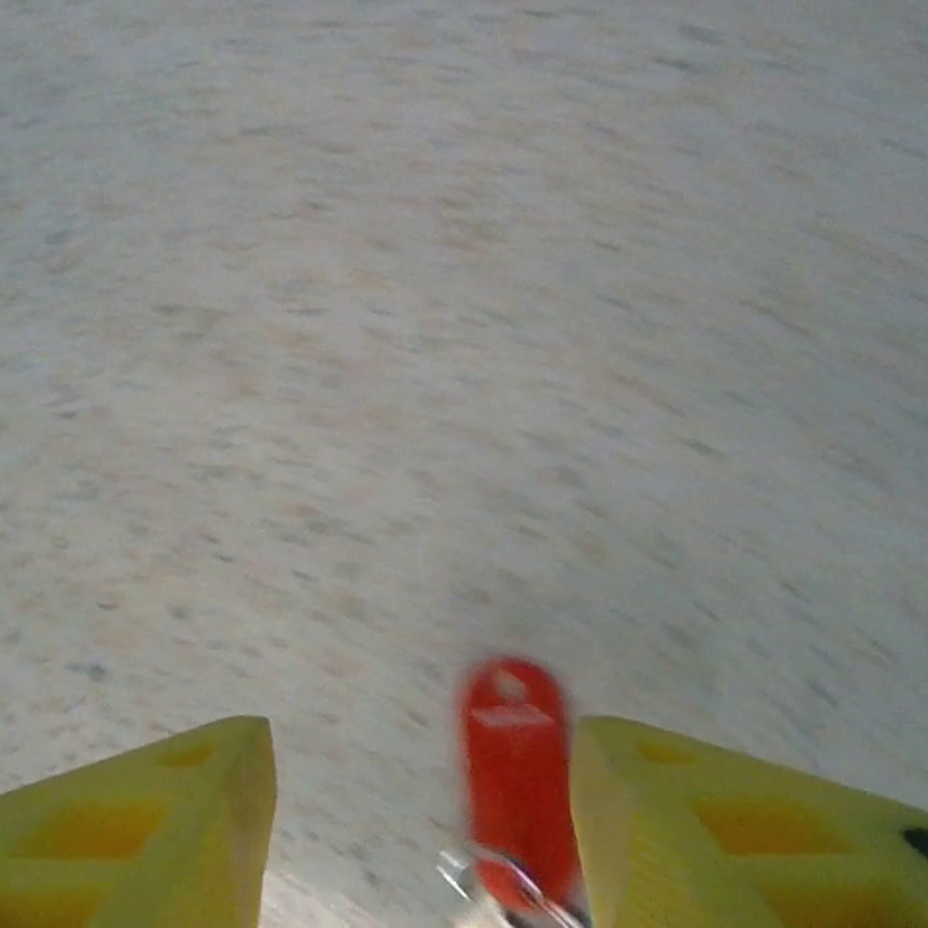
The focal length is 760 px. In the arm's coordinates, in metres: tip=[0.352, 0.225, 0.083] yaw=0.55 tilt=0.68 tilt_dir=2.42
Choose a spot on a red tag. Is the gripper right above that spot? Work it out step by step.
Red tag: at (515, 774)
Spot straight below the gripper: (497, 695)
Offset right in the picture ≈ 0.003 m
Offset up in the picture ≈ -0.016 m
Picture right, in the arm's axes = (cos(yaw), sin(yaw)) = (cos(0.55), sin(0.55)) = (0.853, 0.523)
Picture up, in the arm's axes = (-sin(yaw), cos(yaw)) = (-0.523, 0.853)
Move = offset right * picture right + offset up * picture up = 0.003 * (0.853, 0.523) + (-0.016) * (-0.523, 0.853) = (0.011, -0.012) m
Target = tip + move = (0.352, 0.225) + (0.011, -0.012) = (0.363, 0.213) m
Distance to move = sqrt(0.011^2 + (-0.012)^2) = 0.016 m
Lined up (within 0.02 m)? 0.016 < 0.02, so yes
